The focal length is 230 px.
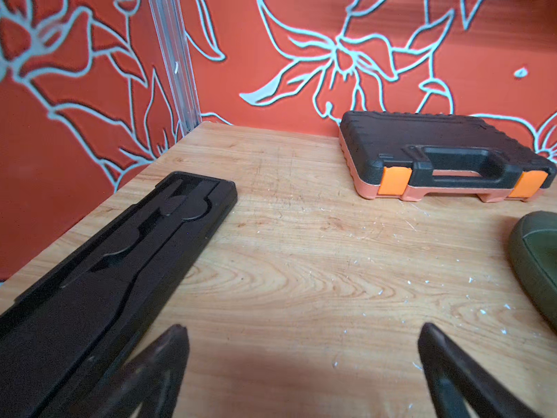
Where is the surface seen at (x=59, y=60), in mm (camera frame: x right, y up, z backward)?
(-245, 157, -287)

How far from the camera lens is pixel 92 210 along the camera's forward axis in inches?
12.38

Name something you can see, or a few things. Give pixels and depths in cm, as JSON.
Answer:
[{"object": "long black moulded tray", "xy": [108, 263], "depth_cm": 22.3}]

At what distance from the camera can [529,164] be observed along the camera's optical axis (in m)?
0.272

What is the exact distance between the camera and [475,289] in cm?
20.9

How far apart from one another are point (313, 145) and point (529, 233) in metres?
0.335

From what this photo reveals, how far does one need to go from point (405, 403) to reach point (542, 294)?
16.1cm

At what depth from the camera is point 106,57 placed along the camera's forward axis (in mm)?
336

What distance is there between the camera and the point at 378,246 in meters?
0.254

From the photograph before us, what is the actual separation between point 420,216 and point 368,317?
16.2 centimetres

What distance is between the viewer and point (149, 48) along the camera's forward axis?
39.4cm

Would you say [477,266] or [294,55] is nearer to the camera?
[477,266]

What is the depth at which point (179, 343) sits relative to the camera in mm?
96

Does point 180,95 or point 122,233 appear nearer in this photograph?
point 122,233

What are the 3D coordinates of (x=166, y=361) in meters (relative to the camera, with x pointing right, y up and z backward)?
(-0.039, -0.050, -0.088)

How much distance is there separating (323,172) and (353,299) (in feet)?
0.687

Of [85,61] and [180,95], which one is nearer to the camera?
[85,61]

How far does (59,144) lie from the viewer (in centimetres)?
30.1
